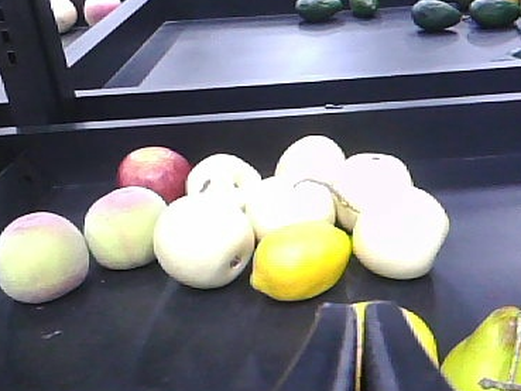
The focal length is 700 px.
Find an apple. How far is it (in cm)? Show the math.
Pixel: (41, 260)
Edge pixels: (40, 212), (40, 302)
Size in the image = 302 - 212 = 90 px
Physical size ≈ 8.0 cm
Depth = focal length × physical size / size in the image = 700 × 8.0 / 90 = 62.2 cm
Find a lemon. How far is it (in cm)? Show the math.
Pixel: (302, 259)
Edge pixels: (253, 260), (348, 260)
Size in the image = 348 - 253 = 95 px
Physical size ≈ 8.1 cm
Depth = focal length × physical size / size in the image = 700 × 8.1 / 95 = 59.7 cm
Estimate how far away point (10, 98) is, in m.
0.84
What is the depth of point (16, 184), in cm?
81.3
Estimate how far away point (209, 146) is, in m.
0.83
